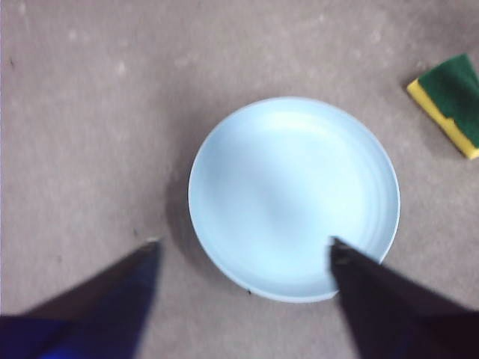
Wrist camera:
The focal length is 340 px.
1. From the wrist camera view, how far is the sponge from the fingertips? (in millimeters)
342 mm
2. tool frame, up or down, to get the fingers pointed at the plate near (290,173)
Down
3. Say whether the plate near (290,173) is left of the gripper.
No
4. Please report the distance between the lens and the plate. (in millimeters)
355 mm
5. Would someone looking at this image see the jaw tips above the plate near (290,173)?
No
